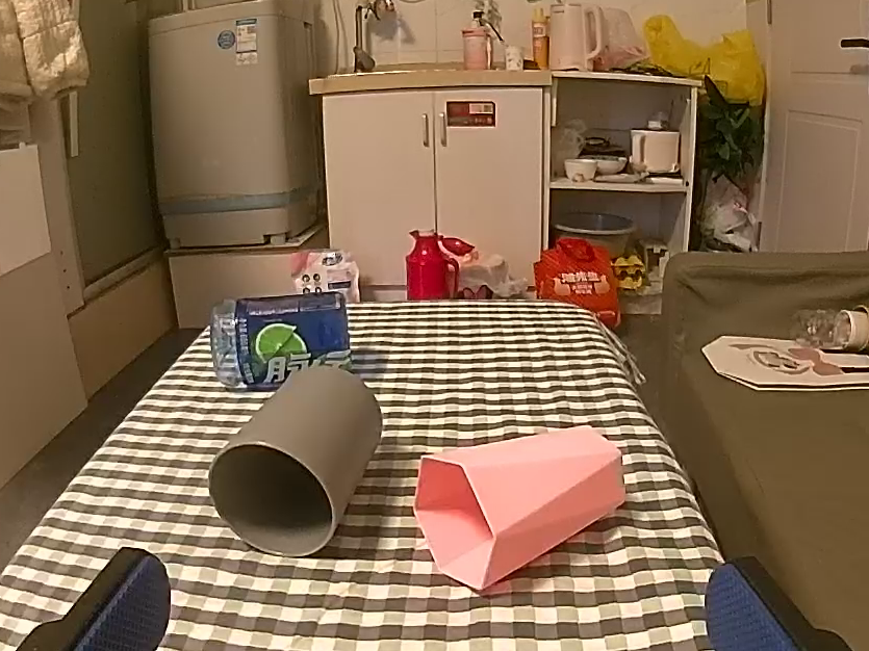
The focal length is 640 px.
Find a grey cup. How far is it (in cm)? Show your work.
Pixel: (277, 490)
Opposite edges: (241, 538), (364, 384)
Apparent size = √((364 - 241)² + (538 - 384)²) = 197 px
True size ≈ 11.3 cm
Depth = focal length · true size / apparent size = 640 · 11.3 / 197 = 36.7 cm
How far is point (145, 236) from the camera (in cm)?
197.2
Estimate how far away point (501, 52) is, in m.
1.899
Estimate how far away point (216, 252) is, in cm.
202.2
